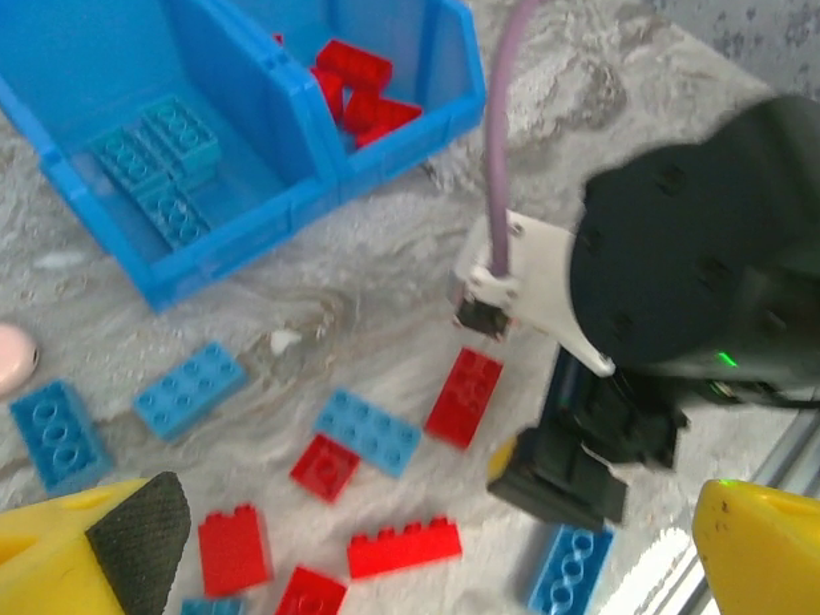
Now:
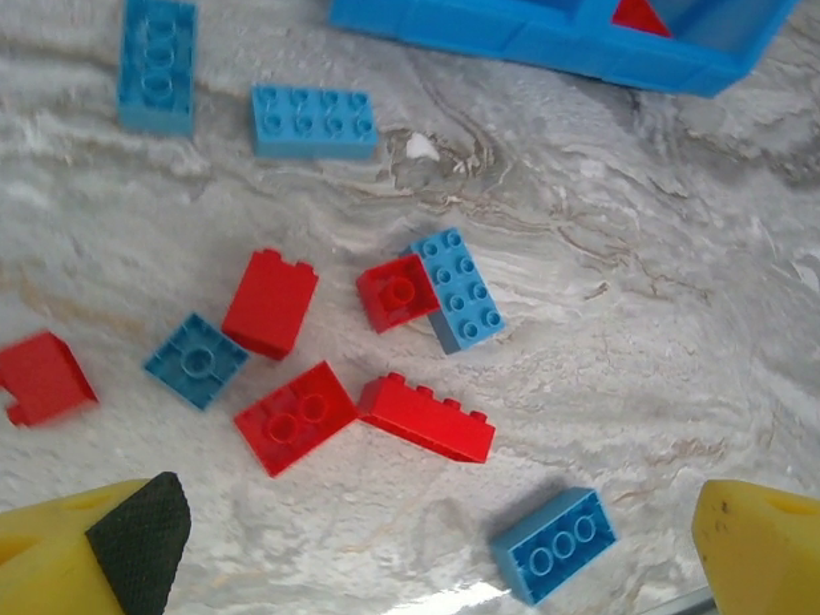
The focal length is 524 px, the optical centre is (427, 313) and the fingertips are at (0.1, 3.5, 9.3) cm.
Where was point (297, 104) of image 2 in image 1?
[169, 391]
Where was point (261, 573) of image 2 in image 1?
out of view
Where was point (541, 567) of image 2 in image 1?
[565, 599]
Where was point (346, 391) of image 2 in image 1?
[328, 574]
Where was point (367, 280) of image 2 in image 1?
[299, 475]
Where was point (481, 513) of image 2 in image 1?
[500, 582]
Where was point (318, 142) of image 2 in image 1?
[202, 403]
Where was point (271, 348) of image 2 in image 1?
[255, 582]
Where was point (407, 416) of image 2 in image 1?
[384, 561]
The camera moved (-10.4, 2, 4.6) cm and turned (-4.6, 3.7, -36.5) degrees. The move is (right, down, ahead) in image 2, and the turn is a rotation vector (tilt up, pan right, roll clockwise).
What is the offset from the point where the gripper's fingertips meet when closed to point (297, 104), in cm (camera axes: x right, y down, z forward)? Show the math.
In image 1: (169, 391)
Lens distortion: small
Without the rotation = (169, 391) rotated by (4.6, -3.7, 36.5) degrees = (144, 168)
Shift in x = 144 - 297 = -153 px
Pixels from centre = 144 - 427 = -283 px
Depth = (focal length * move right - pixels from centre * move ahead) / shift = (524 * (-10.4) - (-283) * 4.6) / (-153) = (-5449.6 - (-1301.8)) / (-153) = -4147.8 / (-153) = 27.1 cm
Right of the camera = (x - centre x) * depth / focal length = (297 - 427) * 27.1 / 524 = -6.7 cm
Down from the camera = (y - centre y) * depth / focal length = (104 - 313) * 27.1 / 524 = -10.8 cm
Offset = (right, down, depth) - fingertips = (-6.7, -10.8, 27.1) - (0.1, 3.5, 9.3) = (-6.8, -14.3, 17.8) cm
Is that point where the fingertips would close? no
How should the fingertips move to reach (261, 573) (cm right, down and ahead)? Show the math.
In image 1: out of view, so can't triangulate
Depth by eye ~ 23.4 cm
Right of the camera ~ -7.5 cm
Down from the camera ~ 11.8 cm
Offset = (right, down, depth) - fingertips = (-7.5, 11.8, 23.4) - (0.1, 3.5, 9.3) = (-7.6, 8.3, 14.1) cm
Is that point where the fingertips would close? no
